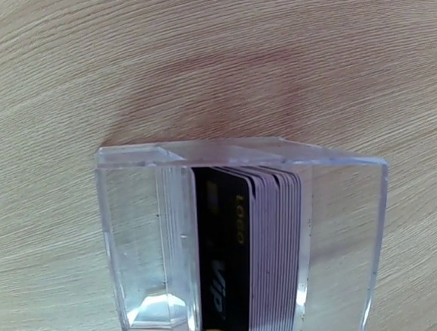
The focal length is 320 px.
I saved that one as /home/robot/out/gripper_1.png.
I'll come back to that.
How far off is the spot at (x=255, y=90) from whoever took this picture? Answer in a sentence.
Relative to the camera, the spot at (x=255, y=90) sits at a depth of 15.1 centimetres.

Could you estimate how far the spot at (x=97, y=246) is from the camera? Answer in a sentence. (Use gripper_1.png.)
By my estimate, the spot at (x=97, y=246) is 16.2 centimetres from the camera.

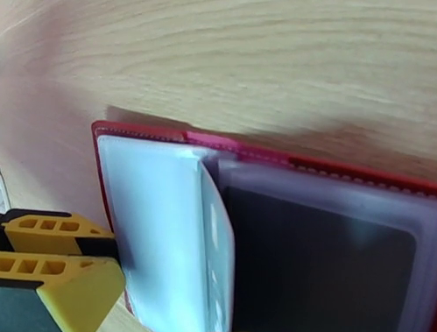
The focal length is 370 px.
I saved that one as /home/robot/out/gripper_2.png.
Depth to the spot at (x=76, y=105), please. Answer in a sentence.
Seen from the camera, the spot at (x=76, y=105) lies at a depth of 18.3 centimetres.

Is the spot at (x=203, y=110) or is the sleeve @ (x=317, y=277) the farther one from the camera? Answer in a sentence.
Between the sleeve @ (x=317, y=277) and the spot at (x=203, y=110), the one that lies farther from the camera is the spot at (x=203, y=110).

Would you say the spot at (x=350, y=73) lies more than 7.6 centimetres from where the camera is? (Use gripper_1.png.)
Yes.

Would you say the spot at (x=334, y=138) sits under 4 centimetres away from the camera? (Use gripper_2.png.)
No.

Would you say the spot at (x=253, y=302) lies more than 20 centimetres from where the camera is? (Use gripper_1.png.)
No.

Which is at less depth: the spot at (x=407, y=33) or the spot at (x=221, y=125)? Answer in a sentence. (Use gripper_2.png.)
For the spot at (x=407, y=33) versus the spot at (x=221, y=125), closer to the camera is the spot at (x=407, y=33).

